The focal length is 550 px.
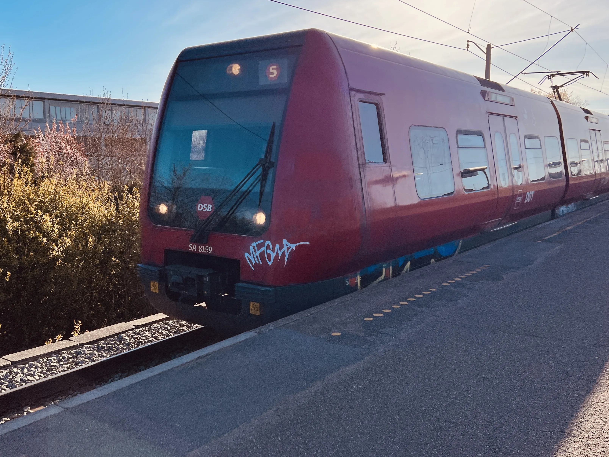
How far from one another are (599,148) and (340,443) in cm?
1622

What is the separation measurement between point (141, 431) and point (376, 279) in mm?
3527

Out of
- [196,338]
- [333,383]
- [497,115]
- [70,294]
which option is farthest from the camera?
[497,115]

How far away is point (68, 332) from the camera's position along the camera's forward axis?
23.4ft

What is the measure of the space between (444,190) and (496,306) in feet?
5.82

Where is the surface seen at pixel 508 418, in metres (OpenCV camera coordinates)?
(1.18, 1.10, 3.22)

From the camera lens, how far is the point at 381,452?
285 cm

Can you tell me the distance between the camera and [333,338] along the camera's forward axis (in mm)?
4480

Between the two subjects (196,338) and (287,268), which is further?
(196,338)

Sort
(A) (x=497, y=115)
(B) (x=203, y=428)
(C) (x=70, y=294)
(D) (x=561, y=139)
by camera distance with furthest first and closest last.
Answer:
(D) (x=561, y=139) → (A) (x=497, y=115) → (C) (x=70, y=294) → (B) (x=203, y=428)

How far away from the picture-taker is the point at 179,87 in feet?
18.2

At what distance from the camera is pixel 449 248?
306 inches

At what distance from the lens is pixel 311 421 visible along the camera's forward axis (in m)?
3.15

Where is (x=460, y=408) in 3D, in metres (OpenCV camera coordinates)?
(0.94, 1.08, 3.33)

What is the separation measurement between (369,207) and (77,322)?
4.03 meters

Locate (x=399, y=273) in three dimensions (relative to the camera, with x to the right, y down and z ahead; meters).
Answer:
(1.13, 0.53, 6.57)

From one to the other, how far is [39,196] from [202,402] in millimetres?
4859

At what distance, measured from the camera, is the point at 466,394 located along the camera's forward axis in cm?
353

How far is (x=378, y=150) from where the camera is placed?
5.52 meters

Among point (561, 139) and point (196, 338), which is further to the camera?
point (561, 139)

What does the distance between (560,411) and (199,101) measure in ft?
13.2

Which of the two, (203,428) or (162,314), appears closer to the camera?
(203,428)

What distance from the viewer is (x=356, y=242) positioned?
16.9ft
